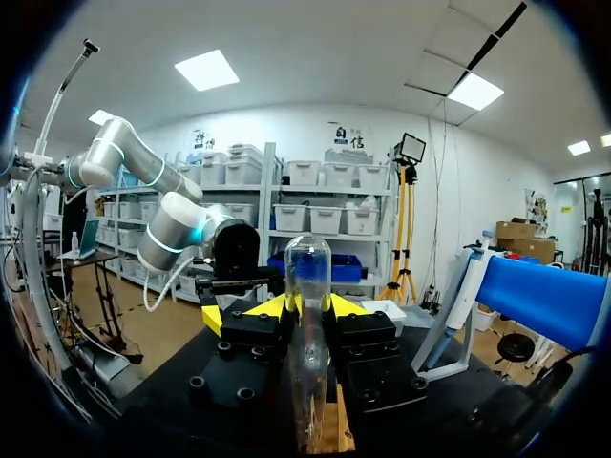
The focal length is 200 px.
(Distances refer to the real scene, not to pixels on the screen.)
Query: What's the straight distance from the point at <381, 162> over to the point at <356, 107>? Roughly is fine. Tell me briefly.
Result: Around 3 feet.
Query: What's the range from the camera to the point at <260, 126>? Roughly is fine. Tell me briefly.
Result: About 8 feet from the camera.
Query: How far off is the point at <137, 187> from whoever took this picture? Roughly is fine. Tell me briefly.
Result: Somewhere near 7 feet.
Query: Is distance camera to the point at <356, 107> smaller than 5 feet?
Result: No.
